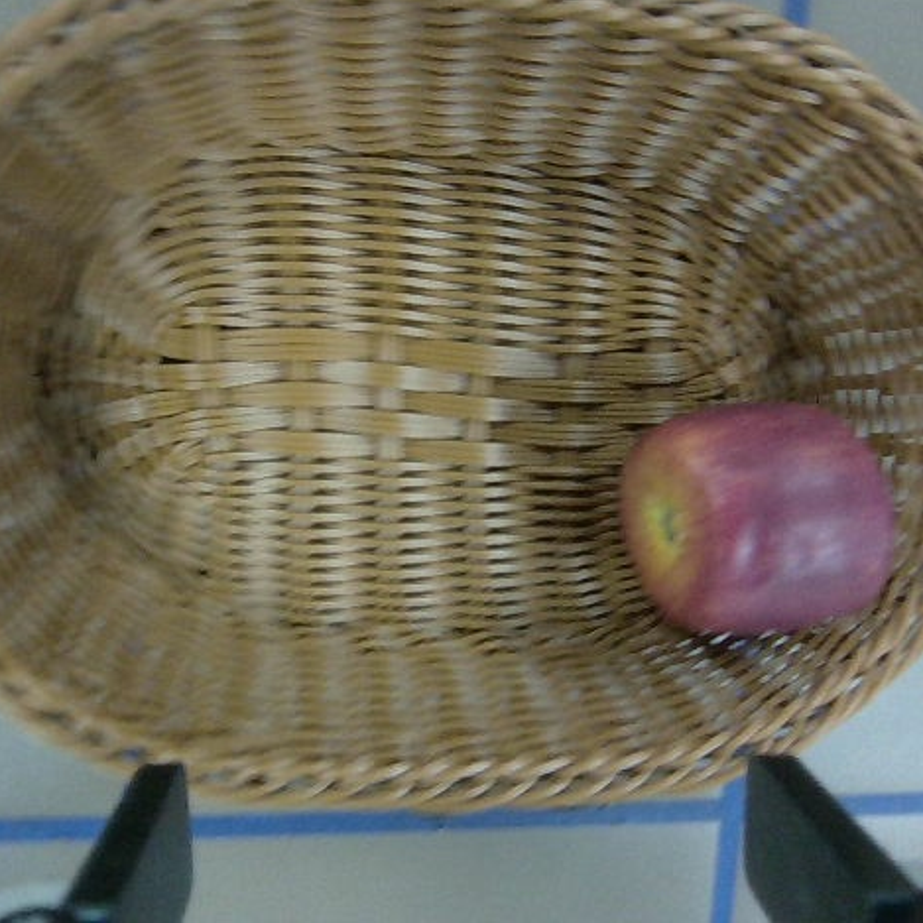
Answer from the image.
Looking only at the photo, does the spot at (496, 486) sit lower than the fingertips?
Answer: No
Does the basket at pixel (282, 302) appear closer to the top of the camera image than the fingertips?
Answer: Yes
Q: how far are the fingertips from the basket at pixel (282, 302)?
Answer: Approximately 19.5 centimeters
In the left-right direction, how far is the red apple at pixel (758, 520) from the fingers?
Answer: 10.0 centimeters right
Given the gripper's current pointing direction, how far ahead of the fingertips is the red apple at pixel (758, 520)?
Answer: Approximately 12.3 centimeters
